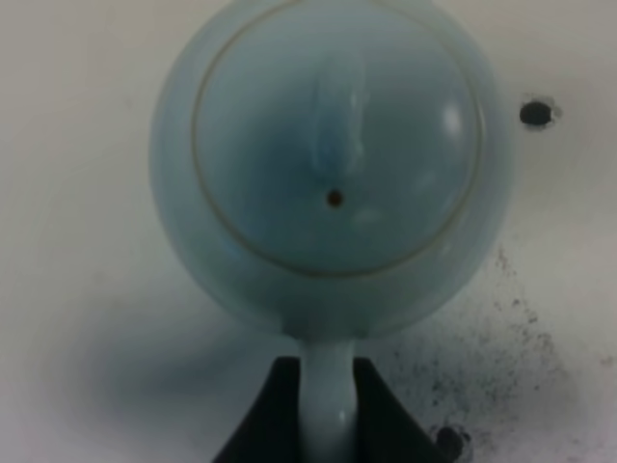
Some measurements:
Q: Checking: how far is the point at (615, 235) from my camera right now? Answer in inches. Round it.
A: 7 in.
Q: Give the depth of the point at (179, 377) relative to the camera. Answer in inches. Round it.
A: 8 in.
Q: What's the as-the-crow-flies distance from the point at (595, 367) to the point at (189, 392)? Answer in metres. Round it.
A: 0.13 m.
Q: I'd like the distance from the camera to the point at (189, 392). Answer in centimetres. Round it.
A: 19 cm.
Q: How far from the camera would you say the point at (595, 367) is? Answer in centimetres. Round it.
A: 18 cm.
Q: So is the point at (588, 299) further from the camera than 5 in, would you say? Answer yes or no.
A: Yes.
